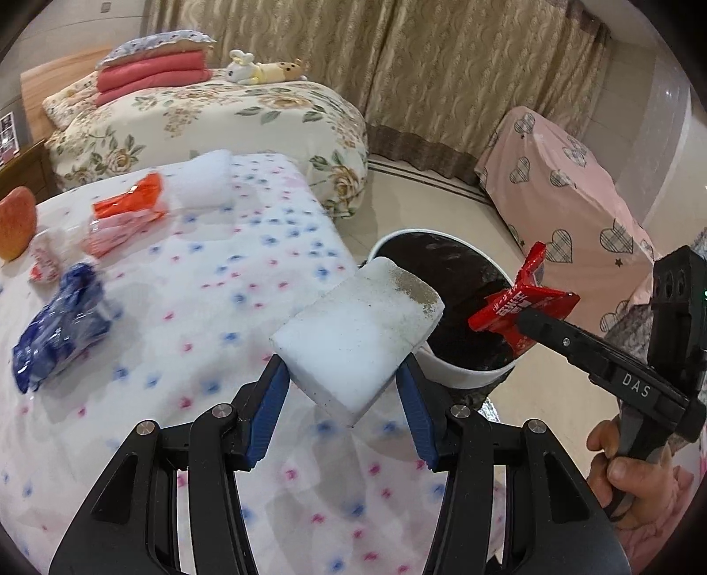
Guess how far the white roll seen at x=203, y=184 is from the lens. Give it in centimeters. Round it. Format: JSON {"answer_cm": 23}
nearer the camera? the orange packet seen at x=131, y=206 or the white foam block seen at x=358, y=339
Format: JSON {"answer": "white foam block"}
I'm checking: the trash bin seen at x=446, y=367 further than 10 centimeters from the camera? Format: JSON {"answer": true}
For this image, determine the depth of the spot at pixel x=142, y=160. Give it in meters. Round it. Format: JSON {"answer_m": 0.70}
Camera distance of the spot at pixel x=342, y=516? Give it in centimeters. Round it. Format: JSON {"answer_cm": 10}
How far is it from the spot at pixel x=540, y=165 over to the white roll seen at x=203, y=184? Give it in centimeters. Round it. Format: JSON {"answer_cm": 175}
